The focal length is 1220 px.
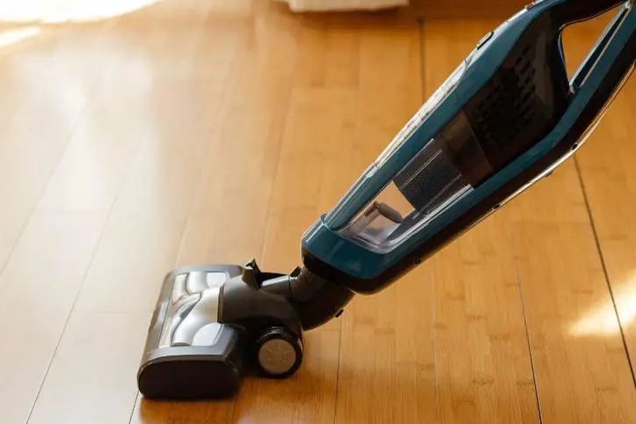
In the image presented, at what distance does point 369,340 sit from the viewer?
70.5 inches

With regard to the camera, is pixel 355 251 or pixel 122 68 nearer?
pixel 355 251

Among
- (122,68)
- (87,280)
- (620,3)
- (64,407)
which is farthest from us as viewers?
(122,68)

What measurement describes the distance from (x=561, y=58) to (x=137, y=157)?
1.17 m

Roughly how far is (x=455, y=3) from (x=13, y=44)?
1125mm

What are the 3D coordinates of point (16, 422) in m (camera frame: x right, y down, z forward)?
(-0.40, 0.28, 1.62)

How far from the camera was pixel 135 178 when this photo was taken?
2.30 meters

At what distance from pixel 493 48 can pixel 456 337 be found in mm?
529

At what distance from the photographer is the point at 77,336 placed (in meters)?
1.81

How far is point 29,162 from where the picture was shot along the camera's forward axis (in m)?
2.38

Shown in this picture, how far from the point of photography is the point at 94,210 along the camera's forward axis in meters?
2.18

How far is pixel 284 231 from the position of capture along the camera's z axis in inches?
82.3

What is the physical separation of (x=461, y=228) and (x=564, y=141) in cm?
17

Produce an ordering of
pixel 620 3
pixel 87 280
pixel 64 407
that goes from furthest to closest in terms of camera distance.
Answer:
pixel 87 280 > pixel 64 407 > pixel 620 3

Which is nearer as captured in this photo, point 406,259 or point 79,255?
point 406,259

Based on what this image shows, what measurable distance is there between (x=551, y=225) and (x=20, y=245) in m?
0.91

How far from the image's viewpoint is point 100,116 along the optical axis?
2.57m

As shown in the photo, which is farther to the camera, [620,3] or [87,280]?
[87,280]

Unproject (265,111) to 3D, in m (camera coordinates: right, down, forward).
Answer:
(-0.11, -0.22, 2.60)

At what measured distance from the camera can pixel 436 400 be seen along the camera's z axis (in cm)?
165

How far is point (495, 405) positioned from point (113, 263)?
71 centimetres

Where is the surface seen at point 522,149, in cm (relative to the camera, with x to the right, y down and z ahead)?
(24, -7, 144)

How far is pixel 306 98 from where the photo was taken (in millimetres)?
2657
